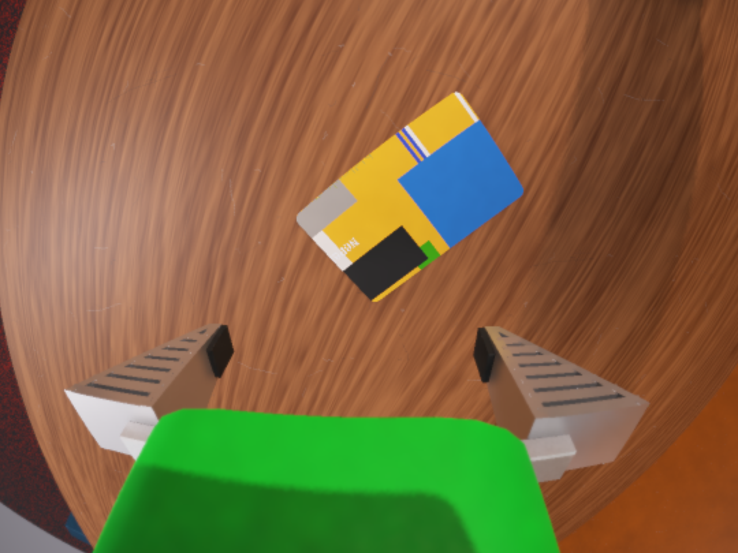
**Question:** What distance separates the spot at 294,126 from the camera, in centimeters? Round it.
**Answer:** 13 cm

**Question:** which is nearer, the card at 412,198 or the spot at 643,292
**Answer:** The card at 412,198

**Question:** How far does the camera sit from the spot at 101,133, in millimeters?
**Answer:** 126 mm

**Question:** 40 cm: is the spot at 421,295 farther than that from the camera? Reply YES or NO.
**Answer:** NO

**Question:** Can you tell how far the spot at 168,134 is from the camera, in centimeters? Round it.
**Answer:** 13 cm

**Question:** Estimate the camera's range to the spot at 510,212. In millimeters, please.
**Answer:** 151 mm

